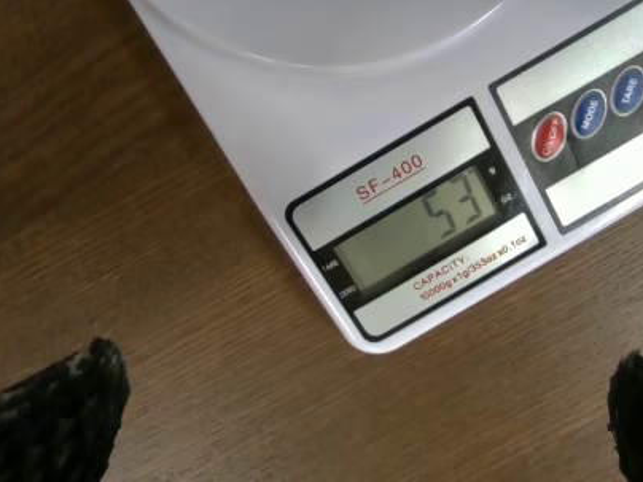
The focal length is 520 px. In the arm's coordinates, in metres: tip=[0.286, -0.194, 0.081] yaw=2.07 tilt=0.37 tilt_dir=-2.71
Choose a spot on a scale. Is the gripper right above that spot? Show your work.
Scale: pixel (460, 99)
Spot straight below the gripper: (368, 281)
Gap right in the picture: about 0.028 m
Gap up in the picture: about 0.058 m
Picture right, in the arm's axes = (cos(yaw), sin(yaw)) = (cos(2.07), sin(2.07)) = (-0.479, 0.878)
Picture up, in the arm's axes = (-sin(yaw), cos(yaw)) = (-0.878, -0.479)
Move = gap right * picture right + gap up * picture up = 0.028 * (-0.479, 0.878) + 0.058 * (-0.878, -0.479) = (-0.064, -0.003) m
New position = tip + move = (0.286, -0.194) + (-0.064, -0.003) = (0.222, -0.197) m
Distance to move = sqrt((-0.064)^2 + (-0.003)^2) = 0.064 m
Lined up (within 0.02 m)? 0.064 >= 0.02, so no
